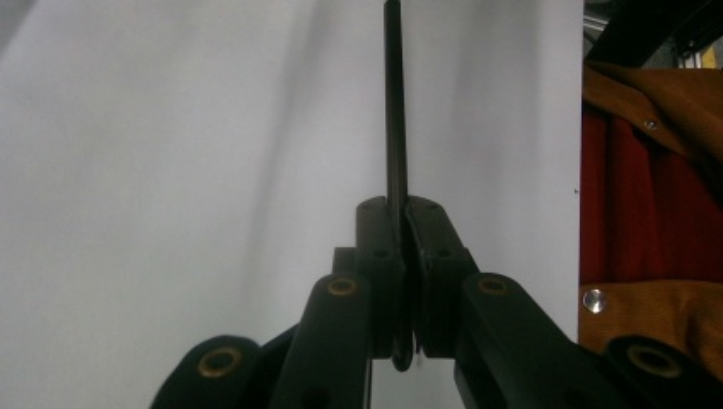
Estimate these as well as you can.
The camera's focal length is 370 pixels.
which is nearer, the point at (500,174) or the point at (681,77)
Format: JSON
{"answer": "point at (500,174)"}
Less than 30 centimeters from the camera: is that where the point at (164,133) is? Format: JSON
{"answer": true}
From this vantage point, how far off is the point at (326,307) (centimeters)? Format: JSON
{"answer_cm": 6.5}
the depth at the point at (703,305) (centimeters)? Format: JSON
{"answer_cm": 21.1}
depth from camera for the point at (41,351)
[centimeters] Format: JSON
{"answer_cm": 13.7}
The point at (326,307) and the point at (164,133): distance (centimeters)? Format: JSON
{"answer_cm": 14.5}
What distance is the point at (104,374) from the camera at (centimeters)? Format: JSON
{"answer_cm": 13.8}
